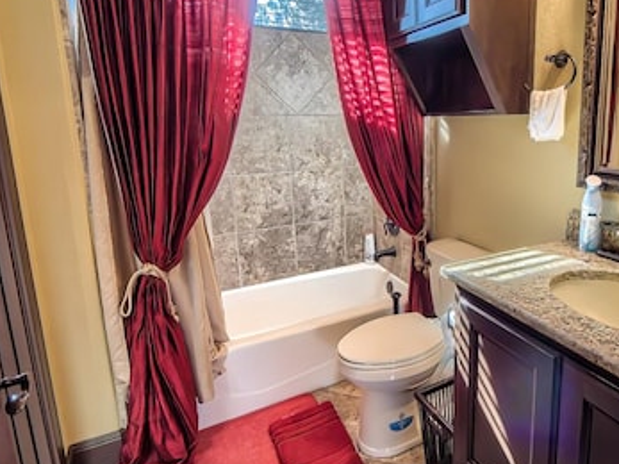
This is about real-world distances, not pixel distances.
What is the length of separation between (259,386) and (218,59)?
1.54m

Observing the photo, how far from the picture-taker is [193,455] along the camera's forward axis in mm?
2121

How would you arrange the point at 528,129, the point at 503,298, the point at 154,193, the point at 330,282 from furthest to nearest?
the point at 330,282 → the point at 154,193 → the point at 528,129 → the point at 503,298

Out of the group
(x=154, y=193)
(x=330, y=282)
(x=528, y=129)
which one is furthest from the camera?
(x=330, y=282)

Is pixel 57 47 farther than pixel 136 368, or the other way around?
pixel 136 368

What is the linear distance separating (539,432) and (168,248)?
4.84 ft

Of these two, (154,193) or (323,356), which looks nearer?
(154,193)

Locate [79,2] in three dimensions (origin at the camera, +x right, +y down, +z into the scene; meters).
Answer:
(-0.77, -0.81, 1.66)

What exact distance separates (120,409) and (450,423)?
1322 mm

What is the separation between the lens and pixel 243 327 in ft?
9.18

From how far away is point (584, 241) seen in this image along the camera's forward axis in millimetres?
1313

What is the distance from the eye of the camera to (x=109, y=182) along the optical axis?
1862 millimetres

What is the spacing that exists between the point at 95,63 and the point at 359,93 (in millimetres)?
1022

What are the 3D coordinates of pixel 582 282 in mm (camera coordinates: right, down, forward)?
(824, 158, 1190)

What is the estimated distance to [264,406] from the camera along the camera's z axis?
93.7 inches

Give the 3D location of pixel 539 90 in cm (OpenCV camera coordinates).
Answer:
(86, -53, 144)

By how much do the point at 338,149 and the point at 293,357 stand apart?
125cm

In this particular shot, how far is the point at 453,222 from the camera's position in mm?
2179

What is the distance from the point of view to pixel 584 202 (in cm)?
130

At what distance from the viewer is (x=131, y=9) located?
1677 mm

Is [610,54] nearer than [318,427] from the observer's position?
Yes

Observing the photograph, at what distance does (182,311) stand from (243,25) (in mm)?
1199

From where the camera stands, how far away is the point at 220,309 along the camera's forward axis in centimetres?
213
